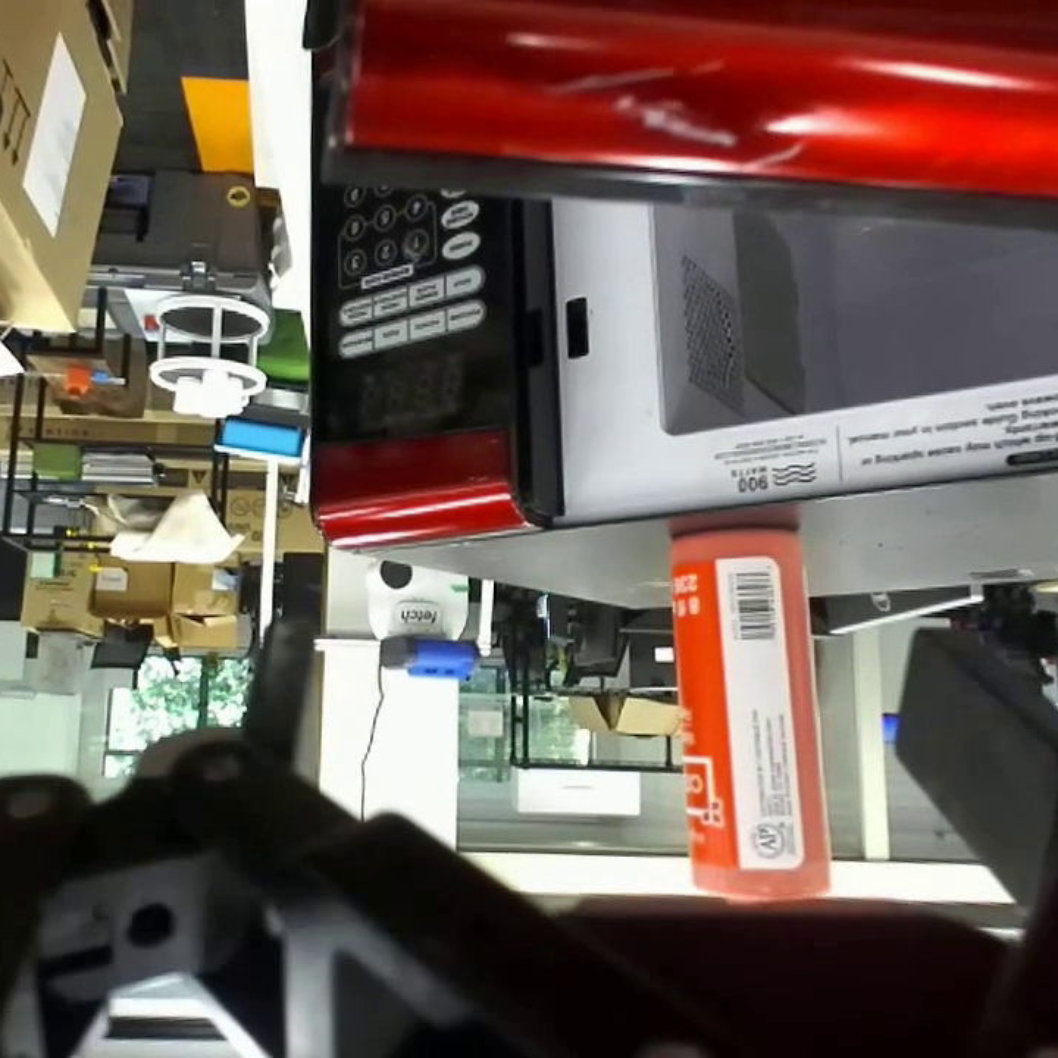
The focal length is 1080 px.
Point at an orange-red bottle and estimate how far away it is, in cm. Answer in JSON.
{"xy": [751, 711], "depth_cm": 39.3}
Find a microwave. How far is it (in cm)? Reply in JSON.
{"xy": [422, 492], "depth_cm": 41.2}
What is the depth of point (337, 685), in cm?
392.4
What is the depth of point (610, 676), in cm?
349.1
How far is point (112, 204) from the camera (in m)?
2.602
